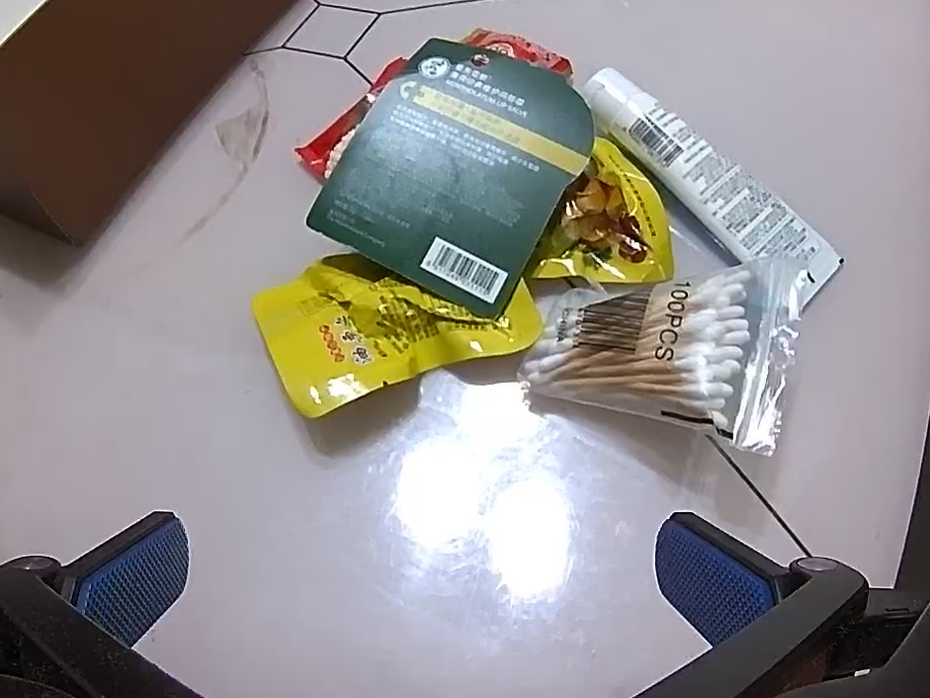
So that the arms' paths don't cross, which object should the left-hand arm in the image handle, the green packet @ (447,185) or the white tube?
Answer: The green packet.
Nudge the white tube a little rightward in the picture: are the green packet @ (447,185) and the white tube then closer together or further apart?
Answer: Further apart.
